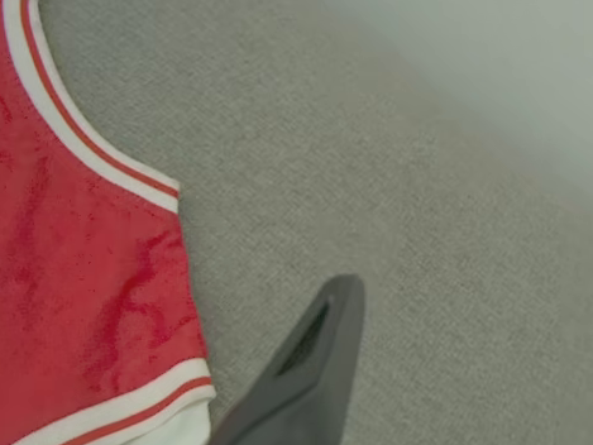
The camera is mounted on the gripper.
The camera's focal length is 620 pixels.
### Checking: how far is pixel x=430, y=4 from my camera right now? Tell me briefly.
Seen from the camera, pixel x=430, y=4 lies at a depth of 54.9 centimeters.

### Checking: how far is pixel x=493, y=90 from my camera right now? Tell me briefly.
Seen from the camera, pixel x=493, y=90 lies at a depth of 55.6 centimeters.

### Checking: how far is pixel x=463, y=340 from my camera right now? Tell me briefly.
Seen from the camera, pixel x=463, y=340 lies at a depth of 30.0 centimeters.

